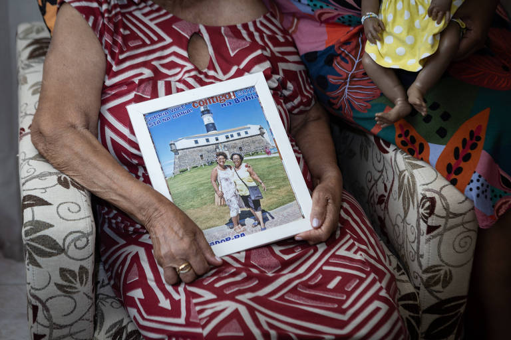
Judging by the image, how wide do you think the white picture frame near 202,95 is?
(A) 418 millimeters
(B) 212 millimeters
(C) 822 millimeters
B

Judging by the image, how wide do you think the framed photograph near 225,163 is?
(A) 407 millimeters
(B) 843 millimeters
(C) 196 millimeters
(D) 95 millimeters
C

